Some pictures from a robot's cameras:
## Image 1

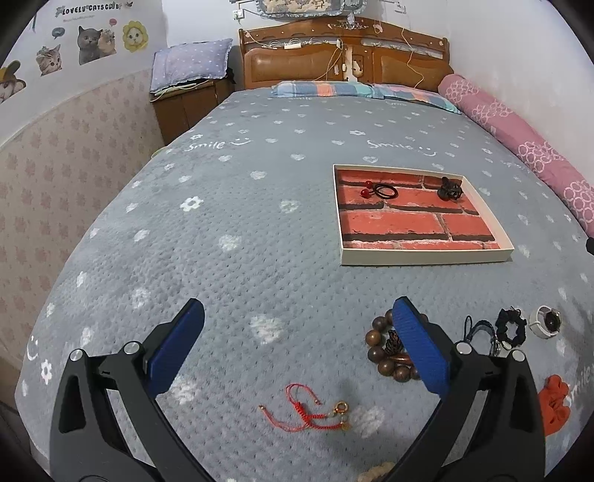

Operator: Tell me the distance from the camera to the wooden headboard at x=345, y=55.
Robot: Around 53.1 in
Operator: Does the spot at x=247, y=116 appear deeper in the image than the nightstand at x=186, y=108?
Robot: No
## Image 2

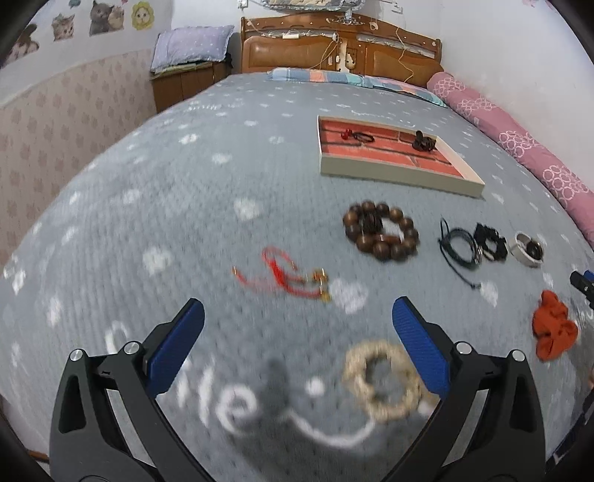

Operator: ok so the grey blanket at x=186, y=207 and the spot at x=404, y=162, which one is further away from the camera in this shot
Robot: The spot at x=404, y=162
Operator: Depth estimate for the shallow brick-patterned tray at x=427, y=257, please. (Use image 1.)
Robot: Around 11.6 in
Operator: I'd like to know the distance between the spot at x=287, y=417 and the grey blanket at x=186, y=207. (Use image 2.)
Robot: Around 10.4 in
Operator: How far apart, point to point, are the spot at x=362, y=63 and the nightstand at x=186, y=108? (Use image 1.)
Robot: Around 55.8 in
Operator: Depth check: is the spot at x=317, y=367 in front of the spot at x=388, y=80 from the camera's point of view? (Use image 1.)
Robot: Yes
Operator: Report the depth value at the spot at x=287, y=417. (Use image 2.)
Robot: Around 4.7 in
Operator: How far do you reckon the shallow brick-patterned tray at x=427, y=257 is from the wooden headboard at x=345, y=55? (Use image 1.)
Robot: Around 70.4 in
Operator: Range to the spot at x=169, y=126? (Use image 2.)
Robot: Around 21.7 in
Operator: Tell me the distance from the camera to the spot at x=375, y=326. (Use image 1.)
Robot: Around 9.6 in
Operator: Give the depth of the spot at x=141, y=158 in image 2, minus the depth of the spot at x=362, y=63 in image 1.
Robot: -38.4 in
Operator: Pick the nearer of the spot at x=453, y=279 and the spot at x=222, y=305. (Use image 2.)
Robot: The spot at x=222, y=305
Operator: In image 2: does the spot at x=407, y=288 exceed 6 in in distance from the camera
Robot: Yes
